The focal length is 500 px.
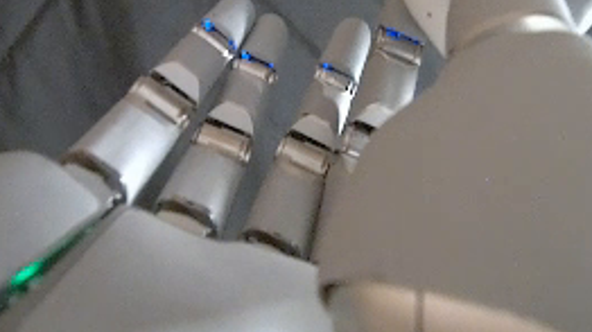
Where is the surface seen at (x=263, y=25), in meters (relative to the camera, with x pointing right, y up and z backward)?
(-0.010, 0.042, -0.158)

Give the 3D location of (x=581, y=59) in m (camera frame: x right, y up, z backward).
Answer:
(0.038, 0.013, -0.065)

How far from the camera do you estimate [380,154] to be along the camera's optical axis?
0.07 m

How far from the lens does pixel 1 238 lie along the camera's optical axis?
0.221 ft

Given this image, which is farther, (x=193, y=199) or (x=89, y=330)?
(x=193, y=199)

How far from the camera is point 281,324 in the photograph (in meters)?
0.07

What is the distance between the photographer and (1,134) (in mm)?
438

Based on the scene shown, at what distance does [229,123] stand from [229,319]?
7.1cm

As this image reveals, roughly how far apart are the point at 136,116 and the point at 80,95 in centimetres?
38.5

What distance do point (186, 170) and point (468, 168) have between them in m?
0.07

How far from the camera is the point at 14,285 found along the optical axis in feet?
0.21

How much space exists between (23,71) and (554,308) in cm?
47.6

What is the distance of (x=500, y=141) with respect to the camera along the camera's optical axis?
2.41 inches

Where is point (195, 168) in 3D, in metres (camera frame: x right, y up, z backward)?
(-0.024, 0.000, -0.119)

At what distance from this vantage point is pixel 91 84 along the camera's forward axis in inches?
18.10

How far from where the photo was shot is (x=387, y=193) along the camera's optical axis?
2.55 inches

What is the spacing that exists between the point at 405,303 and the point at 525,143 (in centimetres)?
2.3

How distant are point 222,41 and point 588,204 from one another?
0.11m

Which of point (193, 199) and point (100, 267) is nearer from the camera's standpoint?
point (100, 267)

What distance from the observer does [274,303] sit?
72 mm

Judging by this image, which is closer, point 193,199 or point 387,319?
point 387,319
